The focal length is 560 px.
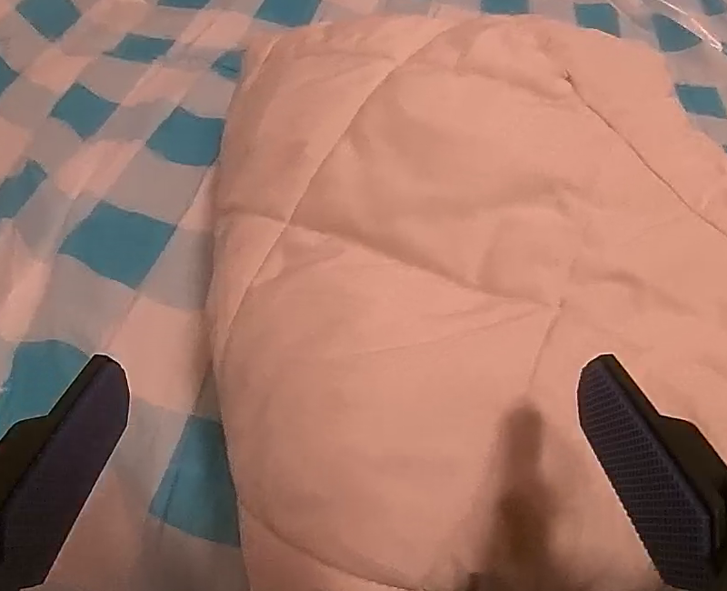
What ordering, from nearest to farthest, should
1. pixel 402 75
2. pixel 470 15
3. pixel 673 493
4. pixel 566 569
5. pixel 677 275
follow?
pixel 673 493, pixel 566 569, pixel 677 275, pixel 402 75, pixel 470 15

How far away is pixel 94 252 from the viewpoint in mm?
305

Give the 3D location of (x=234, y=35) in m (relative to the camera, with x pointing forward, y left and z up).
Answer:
(0.479, 0.122, 0.241)

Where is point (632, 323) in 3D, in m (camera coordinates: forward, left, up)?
(0.162, -0.083, -0.011)

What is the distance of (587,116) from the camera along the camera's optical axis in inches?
8.46

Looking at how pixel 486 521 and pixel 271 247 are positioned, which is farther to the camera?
pixel 271 247

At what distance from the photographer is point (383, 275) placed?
0.17m

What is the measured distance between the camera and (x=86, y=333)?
27.5 cm

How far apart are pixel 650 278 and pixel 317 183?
4.80 inches

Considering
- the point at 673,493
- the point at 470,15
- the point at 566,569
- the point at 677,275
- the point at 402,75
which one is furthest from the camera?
the point at 470,15

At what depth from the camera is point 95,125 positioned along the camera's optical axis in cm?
37.9

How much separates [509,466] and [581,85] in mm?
172

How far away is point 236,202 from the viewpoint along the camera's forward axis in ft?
0.71

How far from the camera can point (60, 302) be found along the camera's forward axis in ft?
0.92

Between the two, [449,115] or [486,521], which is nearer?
[486,521]

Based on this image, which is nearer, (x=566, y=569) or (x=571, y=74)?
(x=566, y=569)

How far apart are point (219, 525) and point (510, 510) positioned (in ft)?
0.47

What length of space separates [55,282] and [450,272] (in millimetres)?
228

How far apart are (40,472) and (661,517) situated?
0.10 meters

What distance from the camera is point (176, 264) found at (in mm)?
316

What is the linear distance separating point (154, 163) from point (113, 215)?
57mm

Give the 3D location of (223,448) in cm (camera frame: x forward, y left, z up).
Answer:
(24.8, 6.3, -7.2)

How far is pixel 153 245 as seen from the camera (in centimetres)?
32.0
